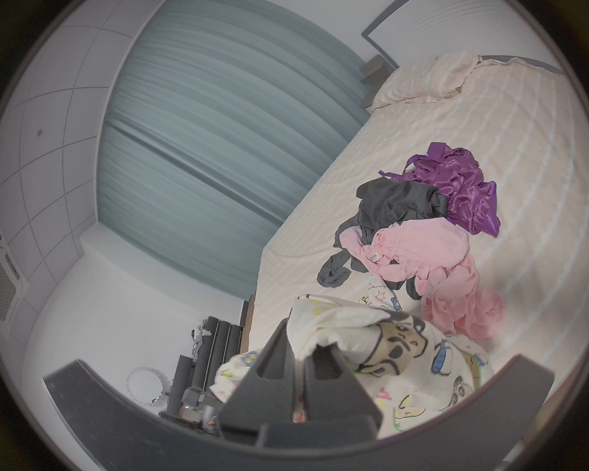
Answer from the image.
**Depth of the surface at [237, 128] from the viewer in mm? Digits only.**
1178

**What's the range from the camera to the surface at [272, 240] in mm? Digits only.**
1473

**How far into the scene is the surface at [210, 266], counting from the camera in mm? Digits only.**
2086

**Give me the range from the camera to the surface at [407, 216]. Use mm. Digits only.**
306

